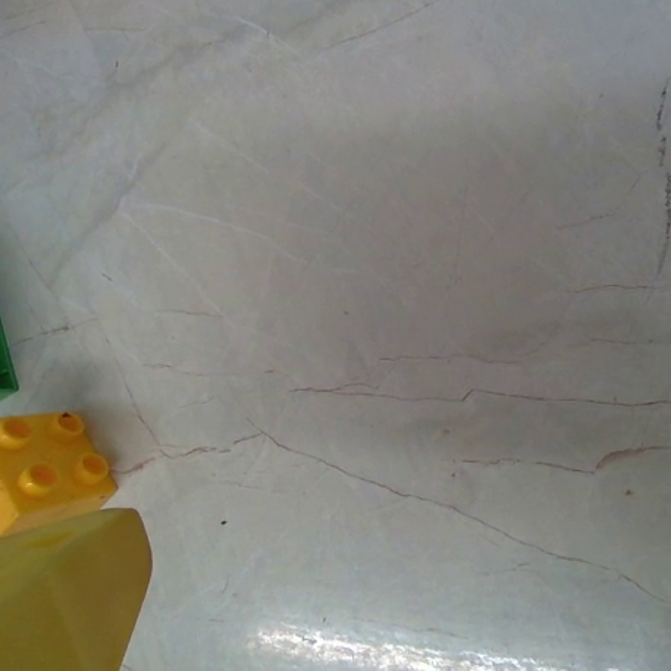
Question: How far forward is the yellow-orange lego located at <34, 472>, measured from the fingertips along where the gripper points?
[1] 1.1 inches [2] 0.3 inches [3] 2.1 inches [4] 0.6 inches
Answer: [3] 2.1 inches

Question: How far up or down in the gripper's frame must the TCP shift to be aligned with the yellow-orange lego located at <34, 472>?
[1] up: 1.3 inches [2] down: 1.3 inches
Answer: [2] down: 1.3 inches

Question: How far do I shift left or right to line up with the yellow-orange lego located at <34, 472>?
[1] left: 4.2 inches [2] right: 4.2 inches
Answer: [1] left: 4.2 inches

